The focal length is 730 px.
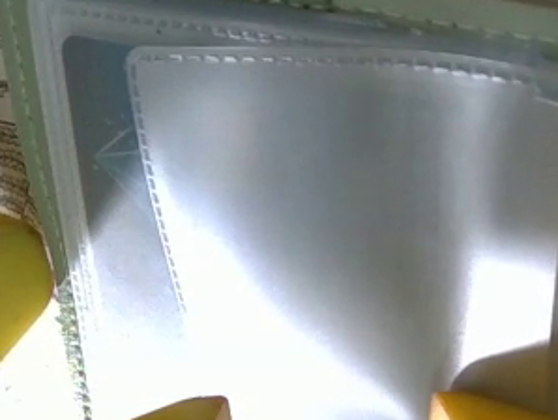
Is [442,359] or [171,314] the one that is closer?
[442,359]

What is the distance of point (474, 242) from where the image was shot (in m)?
0.085

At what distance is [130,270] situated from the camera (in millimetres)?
126

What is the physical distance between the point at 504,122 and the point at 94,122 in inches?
2.57

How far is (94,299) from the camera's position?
0.136 meters

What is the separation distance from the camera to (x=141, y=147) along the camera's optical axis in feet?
0.364

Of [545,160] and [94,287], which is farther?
[94,287]

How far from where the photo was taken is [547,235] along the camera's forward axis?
7.9 centimetres

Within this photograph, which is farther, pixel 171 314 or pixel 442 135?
pixel 171 314

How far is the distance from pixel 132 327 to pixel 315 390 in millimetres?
38

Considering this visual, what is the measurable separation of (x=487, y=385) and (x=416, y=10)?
48 millimetres

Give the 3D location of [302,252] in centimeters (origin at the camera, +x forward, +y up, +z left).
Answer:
(10.1, -0.6, -0.3)

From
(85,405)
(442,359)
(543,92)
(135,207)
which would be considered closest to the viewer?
(543,92)

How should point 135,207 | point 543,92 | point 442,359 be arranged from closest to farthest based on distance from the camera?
point 543,92
point 442,359
point 135,207

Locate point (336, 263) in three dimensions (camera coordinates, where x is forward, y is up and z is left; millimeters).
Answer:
(99, -7, -8)

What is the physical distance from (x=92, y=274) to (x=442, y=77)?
7.9 centimetres

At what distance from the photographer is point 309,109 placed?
9.1 centimetres

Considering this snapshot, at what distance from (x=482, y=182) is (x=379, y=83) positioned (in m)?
0.016

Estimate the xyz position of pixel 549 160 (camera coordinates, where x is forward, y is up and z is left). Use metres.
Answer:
(0.076, 0.005, -0.029)

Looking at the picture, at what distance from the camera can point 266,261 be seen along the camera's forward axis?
0.106 meters

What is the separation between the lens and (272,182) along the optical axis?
0.325 ft

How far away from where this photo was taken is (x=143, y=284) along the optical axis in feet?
0.411

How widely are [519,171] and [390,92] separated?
0.056 ft
